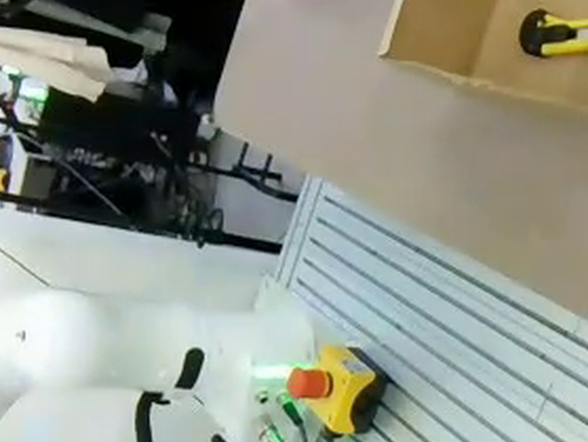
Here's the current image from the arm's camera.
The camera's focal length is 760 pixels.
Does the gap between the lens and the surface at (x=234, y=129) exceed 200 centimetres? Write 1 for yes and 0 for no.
0
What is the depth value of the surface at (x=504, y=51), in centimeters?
59.7 centimetres
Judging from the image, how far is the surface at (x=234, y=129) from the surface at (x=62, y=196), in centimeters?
265.3 centimetres
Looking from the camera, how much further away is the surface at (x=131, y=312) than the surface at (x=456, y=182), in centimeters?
23.9 centimetres
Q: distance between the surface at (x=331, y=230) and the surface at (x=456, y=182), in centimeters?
38.9 centimetres
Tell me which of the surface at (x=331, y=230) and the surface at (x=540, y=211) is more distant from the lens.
The surface at (x=331, y=230)
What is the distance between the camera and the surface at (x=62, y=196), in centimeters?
344.3 centimetres
